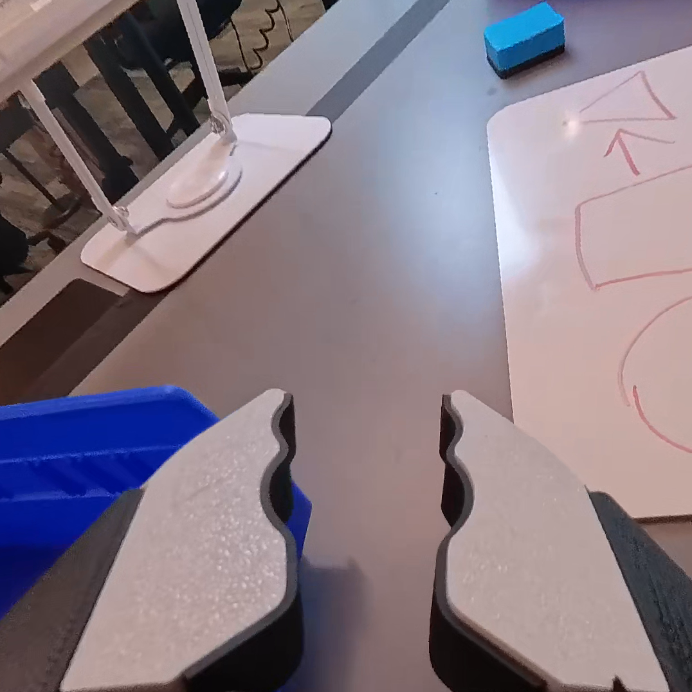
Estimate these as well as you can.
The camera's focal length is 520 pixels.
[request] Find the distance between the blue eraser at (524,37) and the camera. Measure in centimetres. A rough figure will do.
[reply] It's roughly 42 centimetres from the lens.
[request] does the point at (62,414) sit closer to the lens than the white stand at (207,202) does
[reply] Yep.
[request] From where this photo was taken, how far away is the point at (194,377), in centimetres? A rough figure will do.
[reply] About 34 centimetres from the camera.
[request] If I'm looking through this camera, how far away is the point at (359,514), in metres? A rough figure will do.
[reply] Depth: 0.23 metres.
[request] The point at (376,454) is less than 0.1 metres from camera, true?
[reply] Nope.
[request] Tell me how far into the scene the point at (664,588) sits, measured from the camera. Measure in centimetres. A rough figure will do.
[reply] 7 centimetres, roughly.
